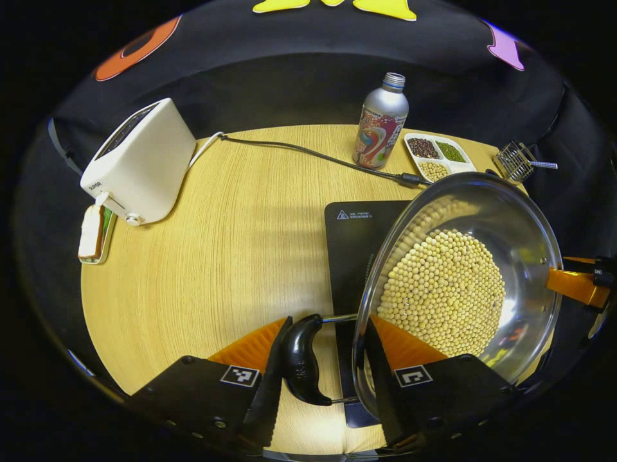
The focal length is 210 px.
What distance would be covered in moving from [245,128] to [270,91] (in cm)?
11.1

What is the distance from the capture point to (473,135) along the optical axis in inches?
15.79

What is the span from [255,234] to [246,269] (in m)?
0.056

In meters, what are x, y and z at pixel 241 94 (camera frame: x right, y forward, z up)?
(-0.153, 0.330, 0.329)

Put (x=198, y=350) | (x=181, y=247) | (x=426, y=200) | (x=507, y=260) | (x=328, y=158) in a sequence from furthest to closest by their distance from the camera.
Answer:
1. (x=328, y=158)
2. (x=181, y=247)
3. (x=198, y=350)
4. (x=507, y=260)
5. (x=426, y=200)

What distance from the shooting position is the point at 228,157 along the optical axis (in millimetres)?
350

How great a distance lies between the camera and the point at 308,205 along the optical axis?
0.966 feet

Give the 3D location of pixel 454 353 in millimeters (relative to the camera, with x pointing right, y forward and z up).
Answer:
(140, 130, -140)

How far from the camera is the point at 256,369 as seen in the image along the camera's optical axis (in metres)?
0.072

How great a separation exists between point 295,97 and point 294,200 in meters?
0.275

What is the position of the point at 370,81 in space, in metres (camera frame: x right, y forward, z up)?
(0.115, 0.308, 0.358)

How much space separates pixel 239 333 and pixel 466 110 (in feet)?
2.411

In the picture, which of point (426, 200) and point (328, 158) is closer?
point (426, 200)

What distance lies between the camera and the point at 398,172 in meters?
0.311

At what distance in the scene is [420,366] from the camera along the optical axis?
0.061 meters

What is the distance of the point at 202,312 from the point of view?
0.234 m

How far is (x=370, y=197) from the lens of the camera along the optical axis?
295 millimetres

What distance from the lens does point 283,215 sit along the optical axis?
0.949 ft

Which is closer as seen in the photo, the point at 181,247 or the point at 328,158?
the point at 181,247

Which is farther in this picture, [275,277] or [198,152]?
[198,152]

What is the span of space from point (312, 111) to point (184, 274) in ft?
1.394

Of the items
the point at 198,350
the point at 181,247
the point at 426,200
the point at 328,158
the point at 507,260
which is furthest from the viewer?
the point at 328,158

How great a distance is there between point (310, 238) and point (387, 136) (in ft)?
0.627
